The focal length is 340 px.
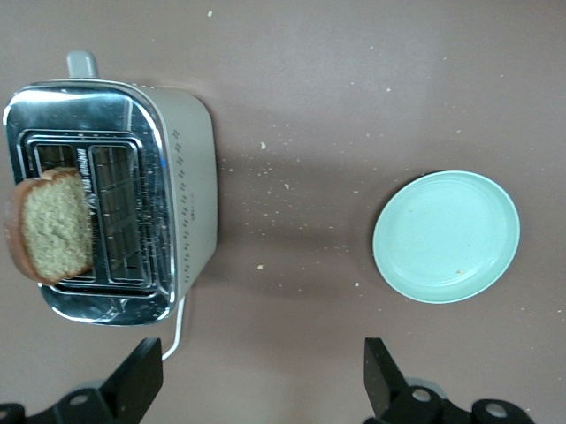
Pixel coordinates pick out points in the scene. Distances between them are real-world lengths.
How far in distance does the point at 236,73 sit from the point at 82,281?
0.310 m

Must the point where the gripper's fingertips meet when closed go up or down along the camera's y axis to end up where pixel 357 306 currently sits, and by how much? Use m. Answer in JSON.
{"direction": "down", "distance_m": 0.081}

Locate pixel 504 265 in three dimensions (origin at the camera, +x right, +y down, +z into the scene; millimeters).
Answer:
(313, 71, 486)

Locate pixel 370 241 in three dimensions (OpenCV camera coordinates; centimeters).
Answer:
(12.5, 3.8, 50.8)

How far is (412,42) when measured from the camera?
427mm

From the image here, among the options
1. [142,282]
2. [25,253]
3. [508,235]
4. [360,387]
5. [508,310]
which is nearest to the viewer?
[25,253]

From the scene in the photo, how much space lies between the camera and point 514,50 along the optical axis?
1.382 ft

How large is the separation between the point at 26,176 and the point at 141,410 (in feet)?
0.961

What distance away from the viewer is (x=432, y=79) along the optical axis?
1.435ft

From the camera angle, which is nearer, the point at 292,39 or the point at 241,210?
the point at 292,39

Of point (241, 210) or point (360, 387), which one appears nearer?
point (241, 210)

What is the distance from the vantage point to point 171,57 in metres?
0.450

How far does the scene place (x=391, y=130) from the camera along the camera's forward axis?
45.9 cm

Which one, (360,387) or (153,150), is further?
(360,387)

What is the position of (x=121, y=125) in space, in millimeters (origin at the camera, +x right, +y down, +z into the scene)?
(-144, -79, 299)

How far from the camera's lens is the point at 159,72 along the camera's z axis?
1.498ft

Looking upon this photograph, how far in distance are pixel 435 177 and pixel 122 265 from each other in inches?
15.74

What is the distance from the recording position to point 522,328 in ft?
1.753

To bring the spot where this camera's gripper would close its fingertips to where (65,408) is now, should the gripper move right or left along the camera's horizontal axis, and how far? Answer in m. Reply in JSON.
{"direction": "left", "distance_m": 0.054}

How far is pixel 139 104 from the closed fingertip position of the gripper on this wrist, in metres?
0.236

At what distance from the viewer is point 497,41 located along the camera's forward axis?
420 millimetres

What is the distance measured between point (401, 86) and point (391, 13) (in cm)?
8.7

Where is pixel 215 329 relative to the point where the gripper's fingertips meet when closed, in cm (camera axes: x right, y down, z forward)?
(-10.8, 12.8, 40.9)

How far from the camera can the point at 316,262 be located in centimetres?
52.4

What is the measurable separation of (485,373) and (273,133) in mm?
520

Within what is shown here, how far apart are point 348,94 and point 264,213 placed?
200 mm

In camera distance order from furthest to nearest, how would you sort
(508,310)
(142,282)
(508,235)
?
1. (508,310)
2. (508,235)
3. (142,282)
